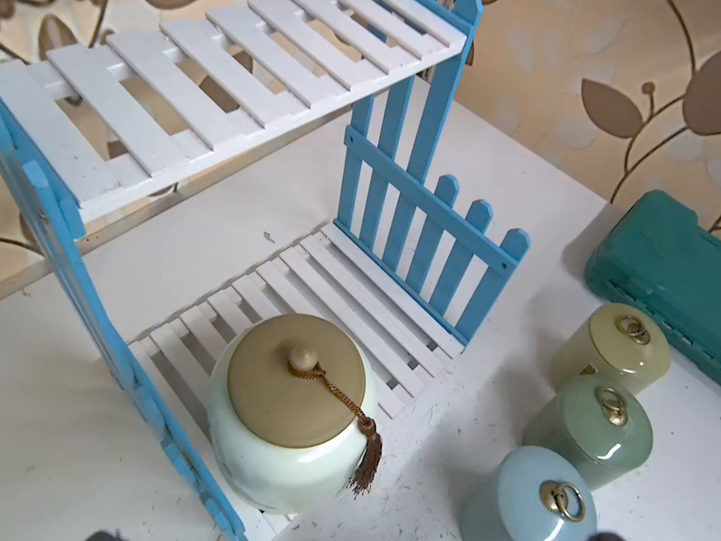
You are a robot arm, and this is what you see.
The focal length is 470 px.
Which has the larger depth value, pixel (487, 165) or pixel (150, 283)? Pixel (487, 165) is farther.
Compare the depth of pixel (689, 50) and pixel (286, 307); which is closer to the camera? Pixel (286, 307) is nearer.
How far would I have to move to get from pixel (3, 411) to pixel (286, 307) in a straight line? Just about 0.261 metres.
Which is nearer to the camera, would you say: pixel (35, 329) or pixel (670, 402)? Pixel (35, 329) is closer.
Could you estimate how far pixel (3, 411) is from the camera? I'd estimate 0.396 metres.
